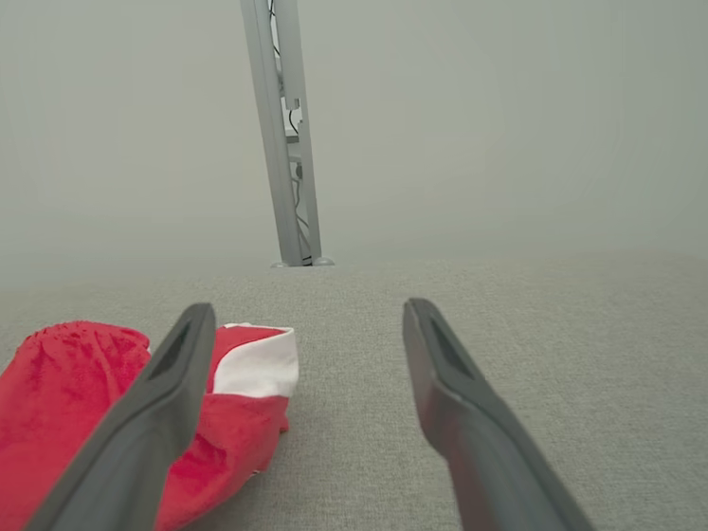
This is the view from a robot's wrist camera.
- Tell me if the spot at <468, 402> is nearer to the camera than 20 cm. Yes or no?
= Yes
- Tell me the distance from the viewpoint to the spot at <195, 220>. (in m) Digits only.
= 0.761
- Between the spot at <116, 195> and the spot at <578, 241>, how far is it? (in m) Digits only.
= 0.749
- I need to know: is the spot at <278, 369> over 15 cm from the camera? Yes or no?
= Yes
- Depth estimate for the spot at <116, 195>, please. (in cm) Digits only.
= 73.9
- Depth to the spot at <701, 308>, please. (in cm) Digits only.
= 38.4
